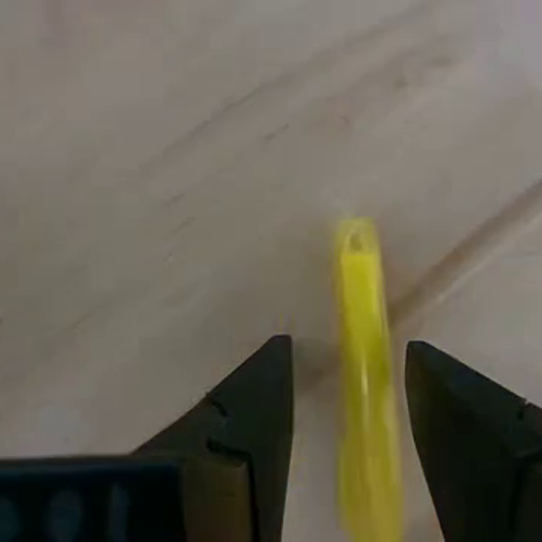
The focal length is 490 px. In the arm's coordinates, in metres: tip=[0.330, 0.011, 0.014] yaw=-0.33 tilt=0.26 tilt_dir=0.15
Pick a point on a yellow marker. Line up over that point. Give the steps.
Yellow marker: pixel (362, 369)
Where the gripper would land: (356, 360)
Error right in the image ≈ 0.002 m
Error up in the image ≈ -0.002 m
Image right, in the arm's axes = (cos(yaw), sin(yaw)) = (cos(-0.33), sin(-0.33)) = (0.946, -0.324)
Image up, in the arm's axes = (-sin(yaw), cos(yaw)) = (0.324, 0.946)
Move = error right × image right + error up × image up = 0.002 × (0.946, -0.324) + (-0.002) × (0.324, 0.946) = (0.001, -0.003) m
Target = tip + move = (0.330, 0.011) + (0.001, -0.003) = (0.331, 0.008) m
Distance to move = √(0.001² + (-0.003)²) = 0.003 m
Lined up already (within 0.02 m)? 0.003 < 0.02, so yes
